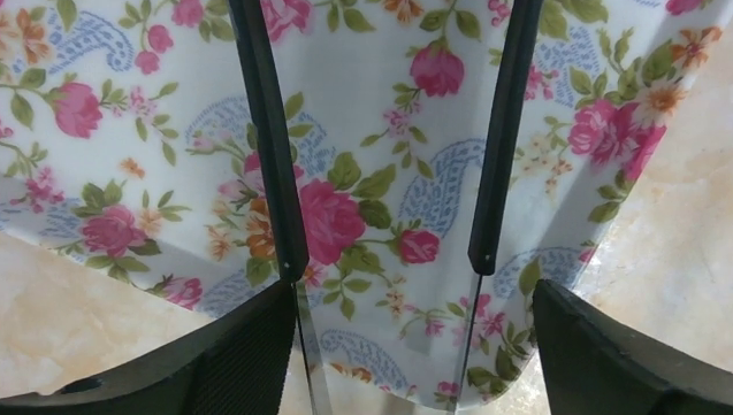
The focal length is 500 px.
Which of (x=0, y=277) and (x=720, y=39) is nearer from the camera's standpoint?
(x=720, y=39)

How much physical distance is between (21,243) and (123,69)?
0.068 meters

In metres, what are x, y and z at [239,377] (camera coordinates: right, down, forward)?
(-0.026, 0.035, 0.103)

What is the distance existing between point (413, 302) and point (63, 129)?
118 mm

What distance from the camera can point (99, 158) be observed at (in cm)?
15.8

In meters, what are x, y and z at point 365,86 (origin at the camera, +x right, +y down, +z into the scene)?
(0.000, -0.035, 0.149)

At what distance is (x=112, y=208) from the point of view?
6.34 inches

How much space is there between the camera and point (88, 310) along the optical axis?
173mm

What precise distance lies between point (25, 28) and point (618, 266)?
195mm

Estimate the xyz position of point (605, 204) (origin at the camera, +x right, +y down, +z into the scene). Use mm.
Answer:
(71, -1, 141)

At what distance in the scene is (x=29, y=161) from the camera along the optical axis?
0.523ft

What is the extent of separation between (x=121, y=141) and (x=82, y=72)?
22mm

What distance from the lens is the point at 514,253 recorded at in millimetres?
156

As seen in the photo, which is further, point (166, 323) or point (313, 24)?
point (166, 323)

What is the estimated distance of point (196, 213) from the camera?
0.160 meters

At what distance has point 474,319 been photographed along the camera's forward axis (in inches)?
6.37

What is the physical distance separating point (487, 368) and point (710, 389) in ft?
0.318

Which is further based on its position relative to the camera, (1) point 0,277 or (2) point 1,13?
(1) point 0,277

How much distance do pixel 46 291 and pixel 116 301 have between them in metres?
0.023

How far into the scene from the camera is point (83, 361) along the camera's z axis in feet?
0.580

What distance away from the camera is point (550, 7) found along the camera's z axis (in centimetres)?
14.2
